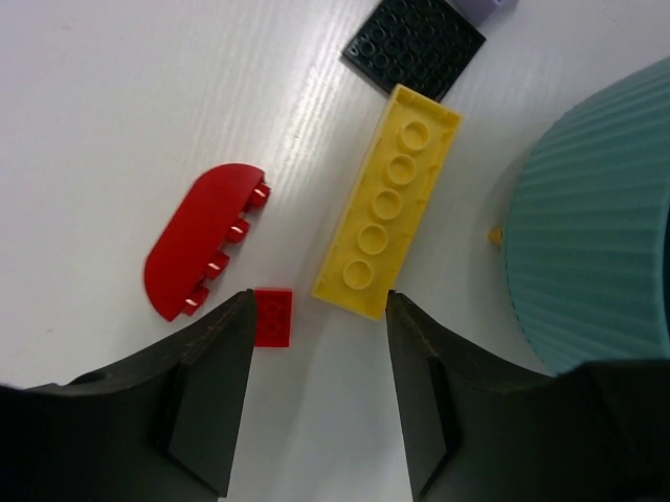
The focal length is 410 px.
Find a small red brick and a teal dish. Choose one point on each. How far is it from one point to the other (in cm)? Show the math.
Small red brick: pixel (274, 316), depth ~ 17.3 cm
Teal dish: pixel (597, 230), depth ~ 11.9 cm
Offset in the image plane ~ 10.8 cm
Depth offset = 17.3 - 11.9 = 5.4 cm
Total distance = sqrt(offset in the image plane**2 + depth offset**2) = sqrt(10.8**2 + 5.4**2) = 12.1 cm
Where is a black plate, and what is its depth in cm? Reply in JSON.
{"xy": [415, 44], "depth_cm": 18.1}
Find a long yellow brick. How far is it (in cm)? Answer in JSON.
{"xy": [389, 201], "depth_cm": 17.6}
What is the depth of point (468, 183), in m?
0.190
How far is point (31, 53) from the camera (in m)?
0.161
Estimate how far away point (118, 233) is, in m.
0.169
